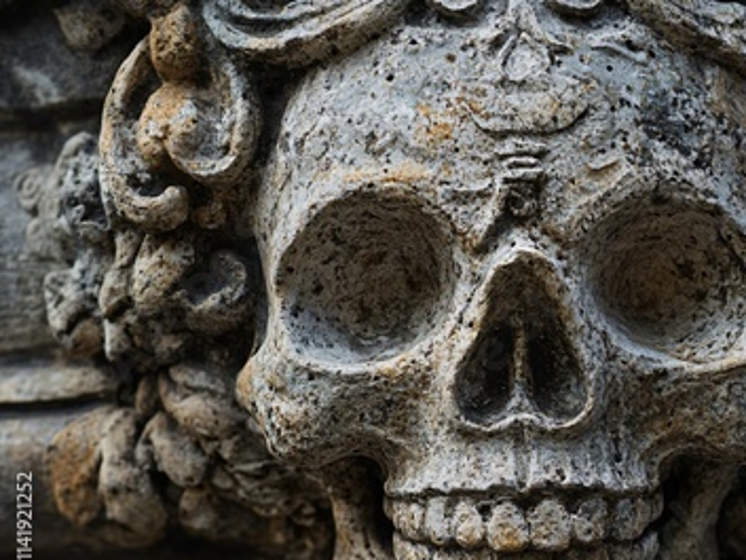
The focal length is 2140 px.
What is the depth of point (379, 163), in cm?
86.8
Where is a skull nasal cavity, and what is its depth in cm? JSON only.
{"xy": [520, 356], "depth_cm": 87.1}
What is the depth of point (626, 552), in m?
0.892
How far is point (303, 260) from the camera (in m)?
0.893
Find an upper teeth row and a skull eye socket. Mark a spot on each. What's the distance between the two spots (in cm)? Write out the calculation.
Upper teeth row: at (523, 520), depth ~ 86.1 cm
Skull eye socket: at (364, 280), depth ~ 90.6 cm
Gap in the image plane ~ 11.9 cm
Depth gap = 90.6 - 86.1 = 4.5 cm
Distance = sqrt(gap in the image plane**2 + depth gap**2) = sqrt(11.9**2 + 4.5**2) = 12.7 cm
